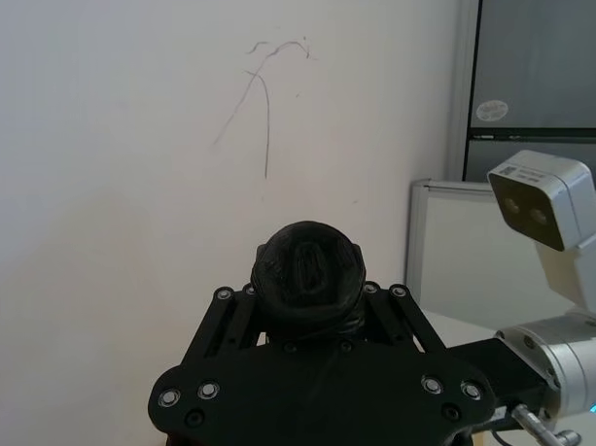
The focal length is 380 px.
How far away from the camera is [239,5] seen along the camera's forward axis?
34.4cm

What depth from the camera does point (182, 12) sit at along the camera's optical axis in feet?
0.989

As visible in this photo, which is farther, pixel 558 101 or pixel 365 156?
pixel 558 101

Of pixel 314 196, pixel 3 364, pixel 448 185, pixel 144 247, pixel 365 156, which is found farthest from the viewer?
pixel 448 185

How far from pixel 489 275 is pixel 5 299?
2.584 feet

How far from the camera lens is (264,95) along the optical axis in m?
0.395

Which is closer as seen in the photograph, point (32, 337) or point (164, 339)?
point (32, 337)

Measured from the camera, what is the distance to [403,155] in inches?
28.90

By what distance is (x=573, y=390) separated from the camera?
7.72 inches

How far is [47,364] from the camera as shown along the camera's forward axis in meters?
0.270

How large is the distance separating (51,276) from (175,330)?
0.135 meters

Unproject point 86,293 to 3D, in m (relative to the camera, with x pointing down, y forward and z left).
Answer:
(0.054, 0.288, 0.161)

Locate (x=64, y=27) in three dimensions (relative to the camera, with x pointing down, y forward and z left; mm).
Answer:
(-124, 240, 148)

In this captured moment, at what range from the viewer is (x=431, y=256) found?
2.732ft

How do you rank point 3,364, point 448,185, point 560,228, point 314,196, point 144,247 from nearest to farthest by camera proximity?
point 560,228 → point 3,364 → point 144,247 → point 314,196 → point 448,185

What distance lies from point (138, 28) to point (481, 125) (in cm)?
86.7

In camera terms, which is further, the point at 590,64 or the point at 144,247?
the point at 590,64

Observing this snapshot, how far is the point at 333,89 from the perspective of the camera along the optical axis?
492mm

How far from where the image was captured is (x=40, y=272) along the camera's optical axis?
0.259 m

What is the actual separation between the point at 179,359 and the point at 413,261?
2.013 feet

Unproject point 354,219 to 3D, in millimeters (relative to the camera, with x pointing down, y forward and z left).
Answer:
(-6, 623, -92)

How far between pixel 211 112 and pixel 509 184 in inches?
10.03

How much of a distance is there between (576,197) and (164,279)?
311 mm
